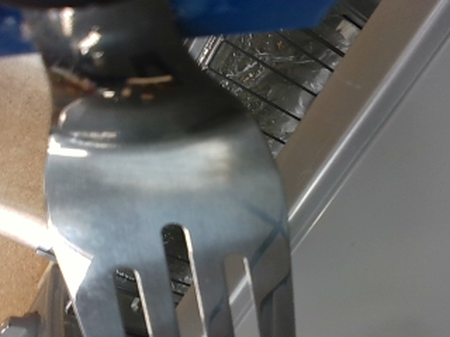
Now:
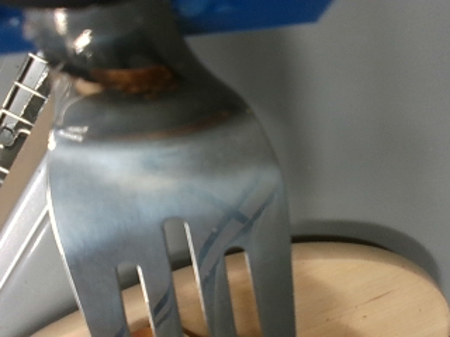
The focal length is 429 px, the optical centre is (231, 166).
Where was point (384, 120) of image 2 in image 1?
[394, 311]
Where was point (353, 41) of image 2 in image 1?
[372, 277]
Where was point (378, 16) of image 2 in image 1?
[386, 262]
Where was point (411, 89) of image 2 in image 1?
[409, 293]
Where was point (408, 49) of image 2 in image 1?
[405, 275]
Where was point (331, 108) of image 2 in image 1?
[360, 312]
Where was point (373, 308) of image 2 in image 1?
out of view
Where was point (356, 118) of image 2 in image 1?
[376, 314]
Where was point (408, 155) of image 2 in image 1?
[411, 326]
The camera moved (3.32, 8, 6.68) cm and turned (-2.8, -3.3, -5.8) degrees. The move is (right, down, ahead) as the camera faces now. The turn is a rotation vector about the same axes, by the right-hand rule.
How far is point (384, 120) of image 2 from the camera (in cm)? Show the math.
In image 1: (394, 311)
Lens distortion: small
With the camera's turn undone = (394, 311) rotated by (2.8, 3.3, 5.8) degrees = (405, 308)
Disparity in y = 308 - 120 = 188 px
Pixels from centre = 308 - 166 = 142 px
Depth = (focal length * move down - pixels from centre * move ahead) / disparity = (429 * 8 - 142 * 6.68) / 188 = (3432 - 948.56) / 188 = 2483.44 / 188 = 13.2 cm
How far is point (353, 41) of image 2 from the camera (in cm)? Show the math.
In image 1: (372, 277)
Lens distortion: small
With the camera's turn undone = (372, 277) rotated by (2.8, 3.3, 5.8) degrees = (387, 272)
Disparity in y = 272 - 41 = 231 px
Pixels from centre = 272 - 166 = 106 px
Depth = (focal length * move down - pixels from centre * move ahead) / disparity = (429 * 8 - 106 * 6.68) / 231 = (3432 - 708.08) / 231 = 2723.92 / 231 = 11.8 cm
